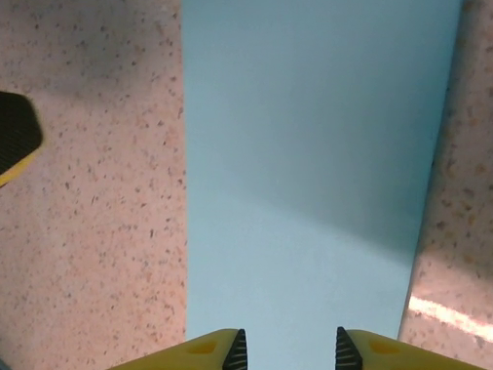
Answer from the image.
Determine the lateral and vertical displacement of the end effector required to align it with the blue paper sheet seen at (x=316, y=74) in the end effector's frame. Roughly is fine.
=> Shift 1 cm to the right and 6 cm up.
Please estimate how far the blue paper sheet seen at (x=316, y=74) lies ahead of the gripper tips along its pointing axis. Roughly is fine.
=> The blue paper sheet seen at (x=316, y=74): 6 cm.
